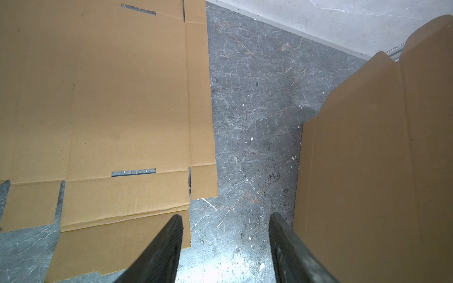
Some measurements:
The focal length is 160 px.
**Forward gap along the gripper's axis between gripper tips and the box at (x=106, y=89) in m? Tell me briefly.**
I'd say 0.188 m.

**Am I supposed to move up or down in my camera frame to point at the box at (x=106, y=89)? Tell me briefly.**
Up, in its own frame.

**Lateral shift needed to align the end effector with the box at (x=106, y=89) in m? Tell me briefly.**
Looks like 0.182 m to the left.

